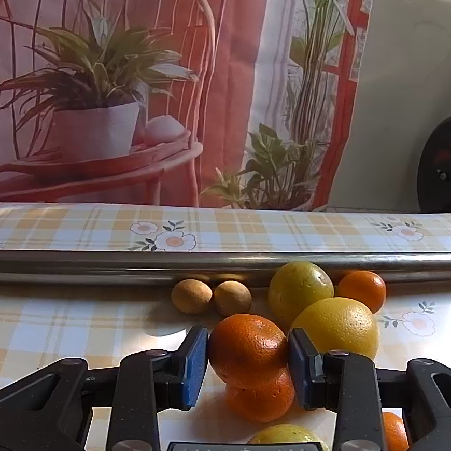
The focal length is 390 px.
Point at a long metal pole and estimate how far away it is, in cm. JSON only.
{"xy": [96, 268], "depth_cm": 27.4}
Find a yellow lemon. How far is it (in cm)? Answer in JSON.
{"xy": [335, 322], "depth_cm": 21.6}
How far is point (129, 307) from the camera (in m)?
0.28
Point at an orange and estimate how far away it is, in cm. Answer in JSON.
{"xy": [245, 347], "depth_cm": 13.5}
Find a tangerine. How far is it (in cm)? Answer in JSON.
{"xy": [263, 404], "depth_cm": 19.5}
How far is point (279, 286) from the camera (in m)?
0.27
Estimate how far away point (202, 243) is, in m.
0.36
